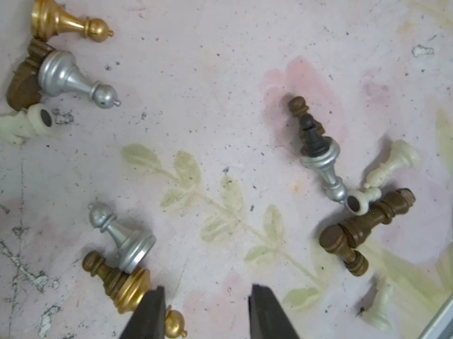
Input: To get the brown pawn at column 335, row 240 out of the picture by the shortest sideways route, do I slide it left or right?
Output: right
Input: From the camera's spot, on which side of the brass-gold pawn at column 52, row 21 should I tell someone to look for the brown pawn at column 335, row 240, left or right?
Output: right
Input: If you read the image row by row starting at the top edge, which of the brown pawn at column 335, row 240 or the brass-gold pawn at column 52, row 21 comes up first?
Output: the brass-gold pawn
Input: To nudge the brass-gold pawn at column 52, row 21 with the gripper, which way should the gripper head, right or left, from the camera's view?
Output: left
